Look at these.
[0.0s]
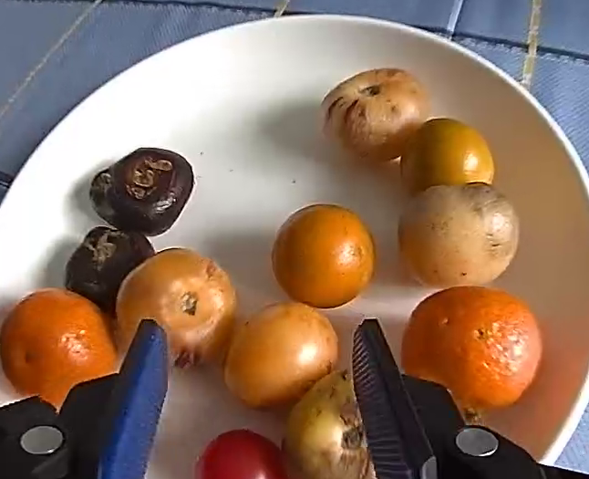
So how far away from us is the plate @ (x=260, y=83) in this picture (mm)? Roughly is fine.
276

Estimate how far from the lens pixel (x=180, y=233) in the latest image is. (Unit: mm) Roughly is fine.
246

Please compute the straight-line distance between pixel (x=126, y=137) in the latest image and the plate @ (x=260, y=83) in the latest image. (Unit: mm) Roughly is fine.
73

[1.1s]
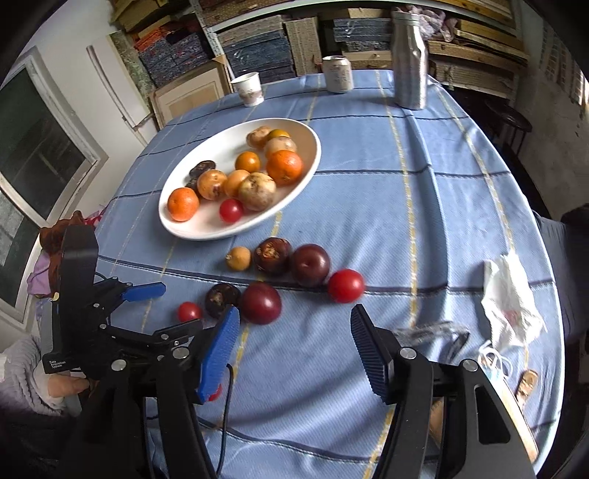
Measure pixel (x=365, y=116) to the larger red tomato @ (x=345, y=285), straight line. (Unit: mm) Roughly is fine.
339

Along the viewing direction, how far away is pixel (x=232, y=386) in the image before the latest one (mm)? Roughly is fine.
185

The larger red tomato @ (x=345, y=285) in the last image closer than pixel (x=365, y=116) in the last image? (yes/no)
Yes.

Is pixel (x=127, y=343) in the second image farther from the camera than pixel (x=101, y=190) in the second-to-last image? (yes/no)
No.

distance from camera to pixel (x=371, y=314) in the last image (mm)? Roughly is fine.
193

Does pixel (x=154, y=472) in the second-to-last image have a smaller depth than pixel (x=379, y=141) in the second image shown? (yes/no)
Yes.

